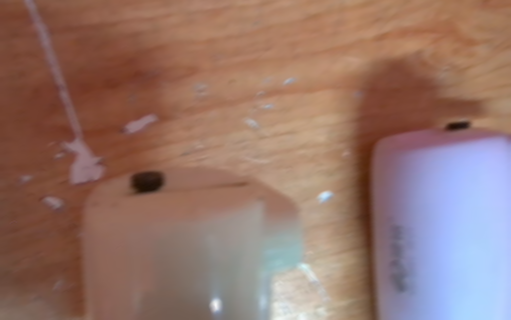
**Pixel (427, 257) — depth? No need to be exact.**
About 11 centimetres.

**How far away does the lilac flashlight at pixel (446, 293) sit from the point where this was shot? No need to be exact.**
About 11 centimetres.

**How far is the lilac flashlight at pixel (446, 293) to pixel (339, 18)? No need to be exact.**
About 9 centimetres.

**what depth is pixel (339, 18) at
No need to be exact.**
About 12 centimetres.

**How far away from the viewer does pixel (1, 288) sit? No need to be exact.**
About 9 centimetres.

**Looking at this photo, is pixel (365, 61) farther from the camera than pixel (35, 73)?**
Yes.

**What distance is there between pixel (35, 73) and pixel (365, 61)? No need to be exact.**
About 11 centimetres.

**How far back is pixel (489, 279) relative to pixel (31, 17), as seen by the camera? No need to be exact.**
About 3 centimetres.

